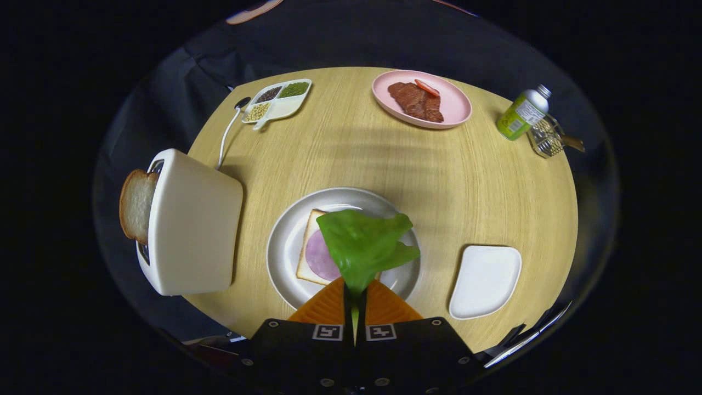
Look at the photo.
The estimated depth of the plate at pixel (282, 241) from the camera is 24 centimetres.
The distance between the lens and the spot at pixel (485, 246) is 23 centimetres.
Of the table at pixel (493, 186) and the spot at pixel (377, 93), the more distant from the viewpoint is the spot at pixel (377, 93).
The 3D distance between the plate at pixel (282, 241) and the spot at pixel (321, 270) comes to 7 centimetres.
